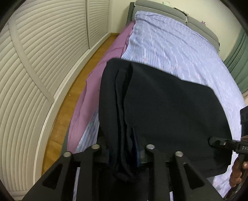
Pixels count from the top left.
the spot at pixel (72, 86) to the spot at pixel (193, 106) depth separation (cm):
72.1
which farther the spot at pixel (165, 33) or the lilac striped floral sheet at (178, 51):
spot at pixel (165, 33)
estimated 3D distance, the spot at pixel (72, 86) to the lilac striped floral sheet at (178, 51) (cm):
101.3
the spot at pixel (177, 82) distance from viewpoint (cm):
21.3
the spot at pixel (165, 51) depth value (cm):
37.5
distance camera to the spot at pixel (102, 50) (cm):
135.4
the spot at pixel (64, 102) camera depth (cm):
80.6
